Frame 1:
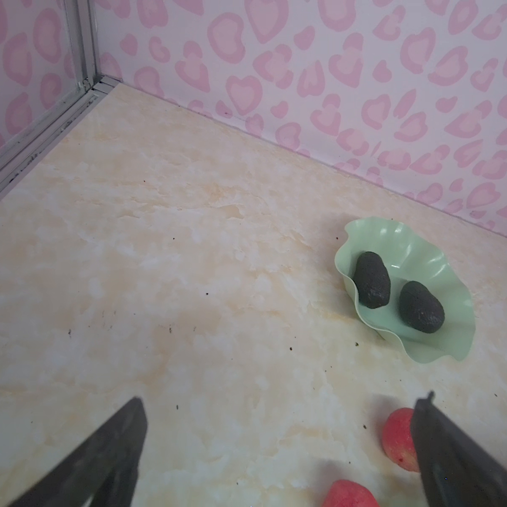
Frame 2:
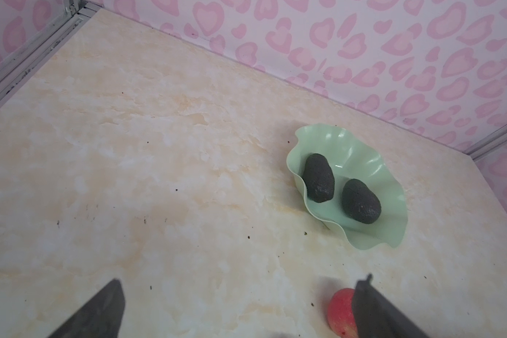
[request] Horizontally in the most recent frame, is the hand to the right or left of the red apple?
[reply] Left
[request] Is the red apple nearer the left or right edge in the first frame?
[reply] Right
